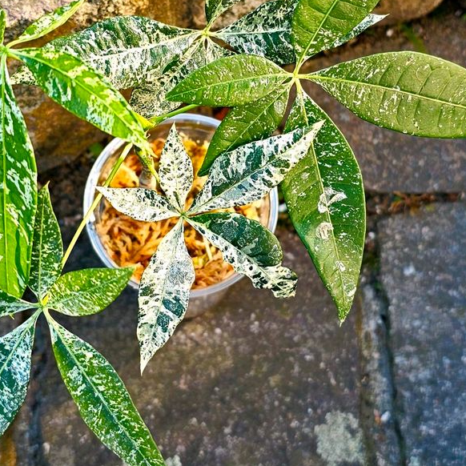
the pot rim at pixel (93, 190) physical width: 90mm
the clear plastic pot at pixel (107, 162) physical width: 93mm
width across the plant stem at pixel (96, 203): 3mm
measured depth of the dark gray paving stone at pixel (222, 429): 557mm
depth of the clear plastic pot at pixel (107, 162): 523mm
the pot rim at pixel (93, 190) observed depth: 505mm
